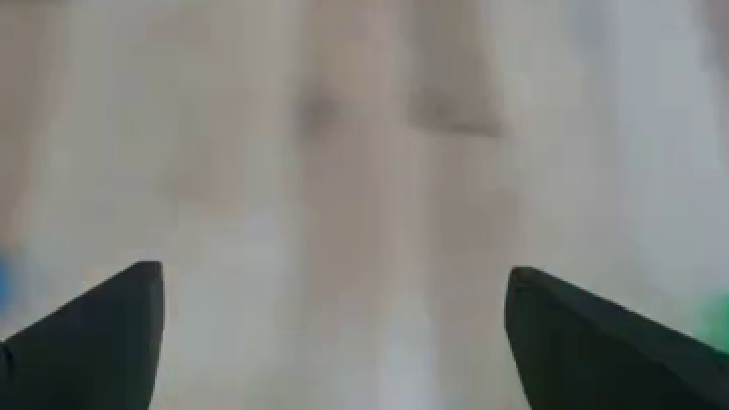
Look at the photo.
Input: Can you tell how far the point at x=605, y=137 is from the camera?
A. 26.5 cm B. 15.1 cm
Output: A
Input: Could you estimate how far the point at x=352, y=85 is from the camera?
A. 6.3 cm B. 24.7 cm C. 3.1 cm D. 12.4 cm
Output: B
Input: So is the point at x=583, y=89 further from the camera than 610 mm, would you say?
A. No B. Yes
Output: A
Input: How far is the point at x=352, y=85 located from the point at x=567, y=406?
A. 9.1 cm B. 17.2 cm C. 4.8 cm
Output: B
